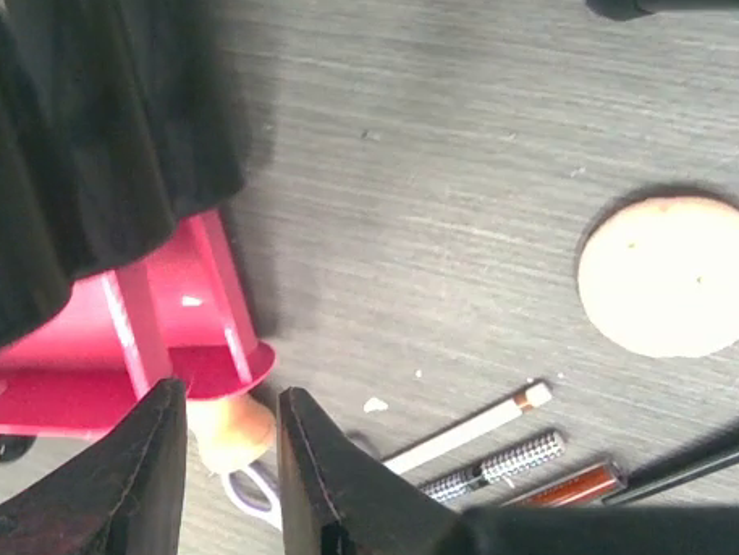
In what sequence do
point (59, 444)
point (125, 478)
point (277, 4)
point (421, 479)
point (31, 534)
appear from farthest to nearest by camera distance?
1. point (59, 444)
2. point (421, 479)
3. point (277, 4)
4. point (125, 478)
5. point (31, 534)

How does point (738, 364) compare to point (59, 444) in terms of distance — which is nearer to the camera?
point (738, 364)

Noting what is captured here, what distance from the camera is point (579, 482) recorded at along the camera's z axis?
30.2 centimetres

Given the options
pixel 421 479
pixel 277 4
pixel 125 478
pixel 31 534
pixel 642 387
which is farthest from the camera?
pixel 421 479

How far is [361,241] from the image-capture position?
294 millimetres

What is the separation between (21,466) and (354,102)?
0.997 feet

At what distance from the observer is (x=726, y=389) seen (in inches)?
11.14

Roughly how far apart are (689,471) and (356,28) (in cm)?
21.1

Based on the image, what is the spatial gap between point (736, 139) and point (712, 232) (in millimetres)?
30

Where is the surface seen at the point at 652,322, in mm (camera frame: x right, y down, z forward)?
(98, 17, 268)

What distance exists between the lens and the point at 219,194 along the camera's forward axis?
0.267 m

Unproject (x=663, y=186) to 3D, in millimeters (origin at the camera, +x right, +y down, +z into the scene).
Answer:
(98, -30, 262)

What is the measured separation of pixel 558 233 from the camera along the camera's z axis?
275 millimetres

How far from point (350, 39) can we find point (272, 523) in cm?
23.3

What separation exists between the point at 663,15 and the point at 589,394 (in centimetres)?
13.9

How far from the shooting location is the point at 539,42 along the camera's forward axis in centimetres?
25.4

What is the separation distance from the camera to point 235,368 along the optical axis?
295 millimetres

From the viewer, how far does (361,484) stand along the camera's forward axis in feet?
0.292

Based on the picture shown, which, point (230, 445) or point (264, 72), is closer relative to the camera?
point (264, 72)

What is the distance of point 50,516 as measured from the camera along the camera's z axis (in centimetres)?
7.1

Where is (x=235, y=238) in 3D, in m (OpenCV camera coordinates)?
(-0.060, -0.017, 0.307)

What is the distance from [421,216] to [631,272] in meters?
0.077

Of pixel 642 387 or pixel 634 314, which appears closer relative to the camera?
pixel 634 314
